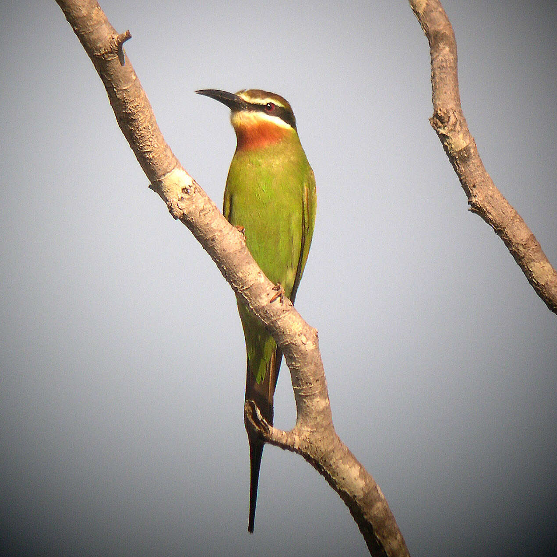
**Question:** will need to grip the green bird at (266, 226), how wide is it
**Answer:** Roughly 0.054 metres.

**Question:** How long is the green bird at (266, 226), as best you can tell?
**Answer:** Roughly 0.275 metres.

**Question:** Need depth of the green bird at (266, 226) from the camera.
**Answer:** Roughly 0.389 metres.

